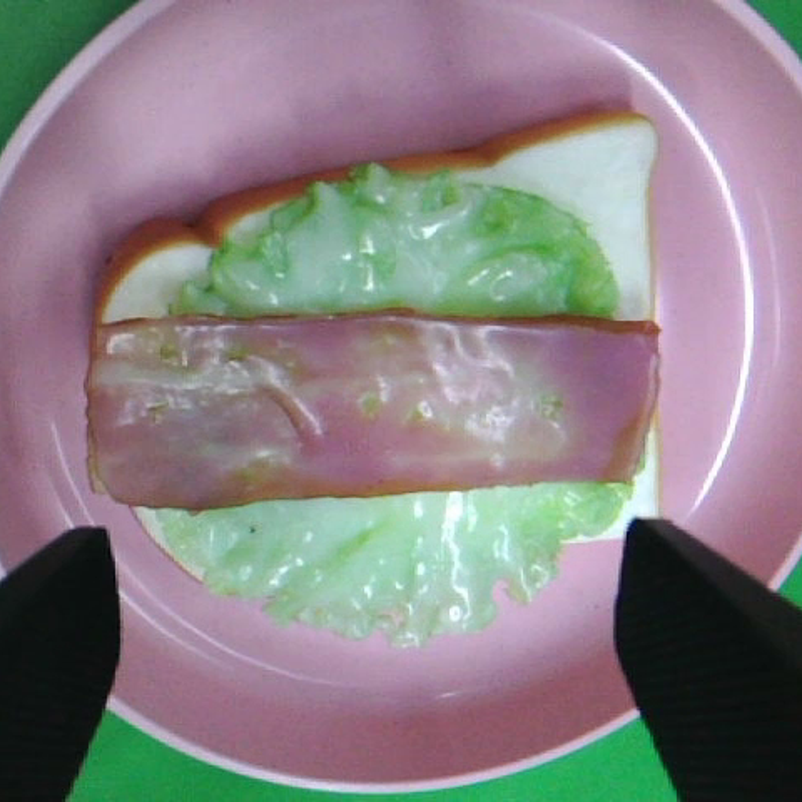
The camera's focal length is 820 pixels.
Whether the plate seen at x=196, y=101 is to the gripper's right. no
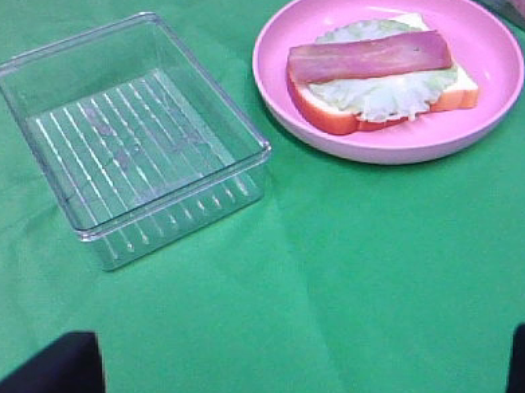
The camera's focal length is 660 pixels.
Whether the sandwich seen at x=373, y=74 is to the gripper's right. yes
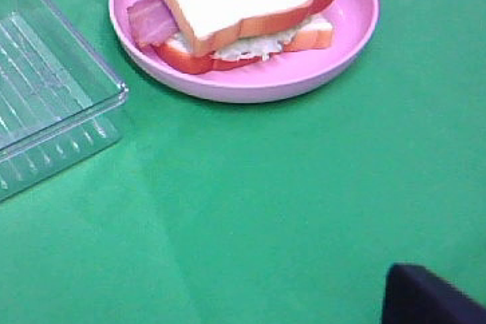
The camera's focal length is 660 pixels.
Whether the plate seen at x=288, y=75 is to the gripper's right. yes
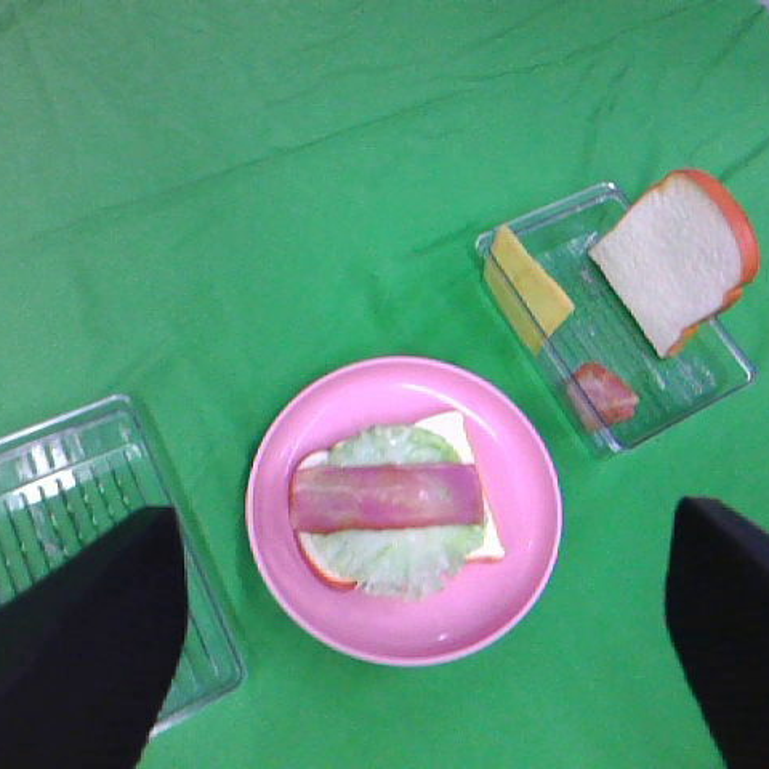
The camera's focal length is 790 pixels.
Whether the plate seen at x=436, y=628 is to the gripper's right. yes
